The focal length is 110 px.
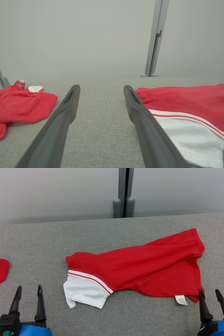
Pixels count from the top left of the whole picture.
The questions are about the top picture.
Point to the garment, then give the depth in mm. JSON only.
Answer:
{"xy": [198, 100], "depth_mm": 230}

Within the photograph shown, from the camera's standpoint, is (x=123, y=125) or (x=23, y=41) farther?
(x=23, y=41)

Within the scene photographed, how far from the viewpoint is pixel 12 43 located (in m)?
0.626

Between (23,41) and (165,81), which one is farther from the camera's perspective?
(23,41)

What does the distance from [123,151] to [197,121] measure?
13.1 centimetres

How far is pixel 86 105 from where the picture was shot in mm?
286

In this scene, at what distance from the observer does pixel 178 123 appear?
0.203m

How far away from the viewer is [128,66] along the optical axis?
2.365 feet

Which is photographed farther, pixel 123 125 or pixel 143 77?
pixel 143 77

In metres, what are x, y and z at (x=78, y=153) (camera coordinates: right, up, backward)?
(-0.056, -0.116, -0.189)

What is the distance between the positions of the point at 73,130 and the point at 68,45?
55.6cm

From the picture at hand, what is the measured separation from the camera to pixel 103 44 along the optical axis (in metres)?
0.647

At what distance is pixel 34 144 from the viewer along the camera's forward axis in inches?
2.06

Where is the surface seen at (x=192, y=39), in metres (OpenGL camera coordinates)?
(0.452, 0.252, -0.654)

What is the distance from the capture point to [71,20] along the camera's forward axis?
1.906 ft

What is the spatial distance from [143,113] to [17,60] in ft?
2.903

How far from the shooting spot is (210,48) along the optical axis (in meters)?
0.682

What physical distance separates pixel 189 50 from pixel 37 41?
0.891 m
